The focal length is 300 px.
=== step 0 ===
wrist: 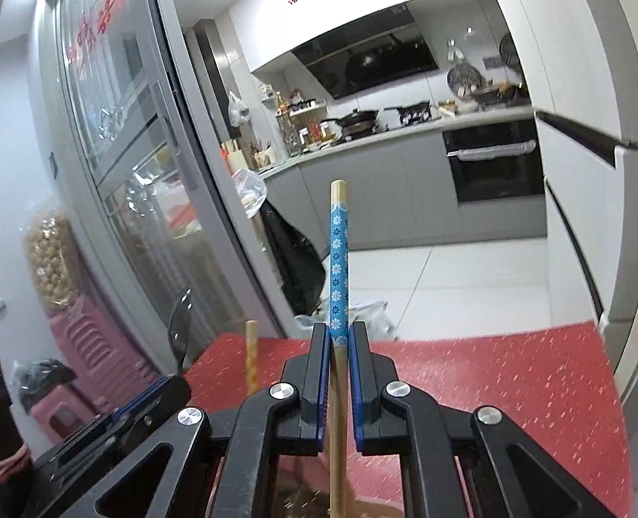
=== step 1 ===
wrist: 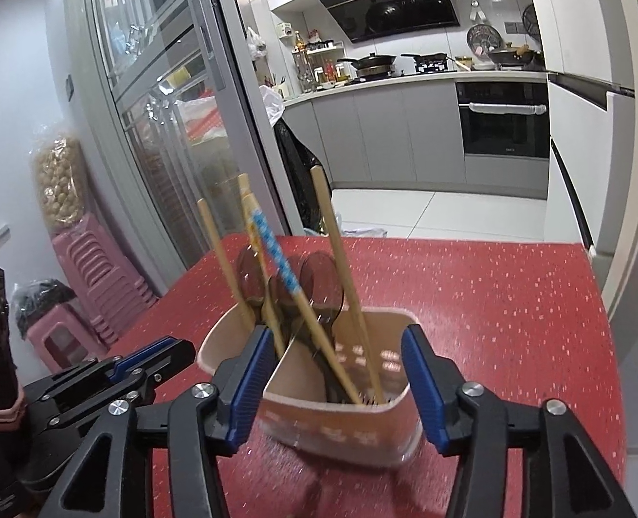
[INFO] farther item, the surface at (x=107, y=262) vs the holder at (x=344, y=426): the surface at (x=107, y=262)
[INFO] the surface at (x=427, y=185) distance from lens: 1.9 metres
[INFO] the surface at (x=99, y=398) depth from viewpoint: 0.1 metres
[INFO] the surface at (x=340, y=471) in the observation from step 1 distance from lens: 0.2 metres
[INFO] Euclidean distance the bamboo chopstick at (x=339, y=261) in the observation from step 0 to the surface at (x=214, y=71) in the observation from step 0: 2.6 metres
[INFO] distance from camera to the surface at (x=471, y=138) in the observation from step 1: 1.5 metres
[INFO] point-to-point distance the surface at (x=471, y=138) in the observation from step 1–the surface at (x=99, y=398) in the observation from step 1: 1.9 metres
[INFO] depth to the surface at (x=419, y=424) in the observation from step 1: 0.2 metres
